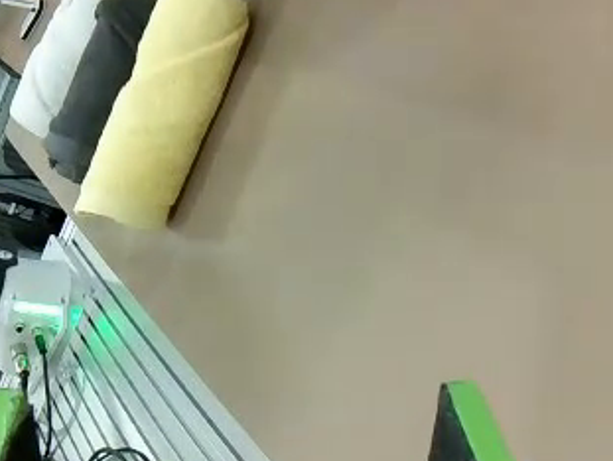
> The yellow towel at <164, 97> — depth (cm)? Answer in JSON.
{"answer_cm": 55.5}
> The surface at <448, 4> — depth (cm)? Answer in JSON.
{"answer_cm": 42.2}
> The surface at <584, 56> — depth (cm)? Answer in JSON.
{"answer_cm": 33.9}
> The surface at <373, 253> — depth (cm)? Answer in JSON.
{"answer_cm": 41.6}
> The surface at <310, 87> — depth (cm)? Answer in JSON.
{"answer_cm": 50.4}
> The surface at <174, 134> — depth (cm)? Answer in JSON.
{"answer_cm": 56.5}
